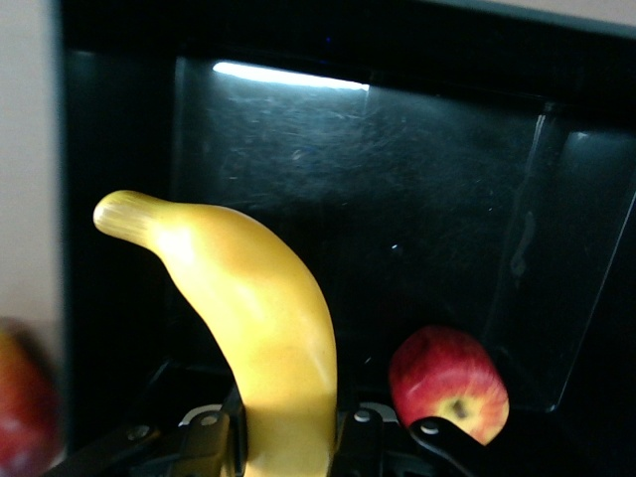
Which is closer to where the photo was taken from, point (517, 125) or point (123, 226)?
Point (123, 226).
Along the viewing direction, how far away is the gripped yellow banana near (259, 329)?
Approximately 11.3 cm.
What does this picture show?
A gripper holds a yellow banana over a black bin with a red and yellow apple inside, while another reddish fruit is partly visible outside at the left.
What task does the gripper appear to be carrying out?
Moving a banana into or out of a bin
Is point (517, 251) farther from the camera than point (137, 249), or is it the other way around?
Point (517, 251).
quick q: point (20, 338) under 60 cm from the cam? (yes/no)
Yes.
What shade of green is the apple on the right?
It isn't green; it's red and yellow
